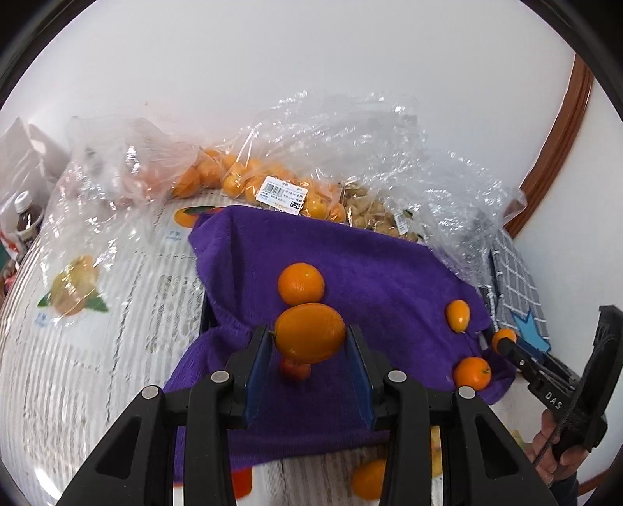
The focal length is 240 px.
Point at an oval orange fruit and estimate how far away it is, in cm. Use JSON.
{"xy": [310, 332], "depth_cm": 10.8}
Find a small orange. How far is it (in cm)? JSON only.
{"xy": [472, 371], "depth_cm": 18.2}
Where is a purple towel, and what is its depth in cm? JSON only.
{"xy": [386, 285], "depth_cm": 26.4}
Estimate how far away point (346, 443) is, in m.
0.116
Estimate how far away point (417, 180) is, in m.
0.305
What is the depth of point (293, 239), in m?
0.246
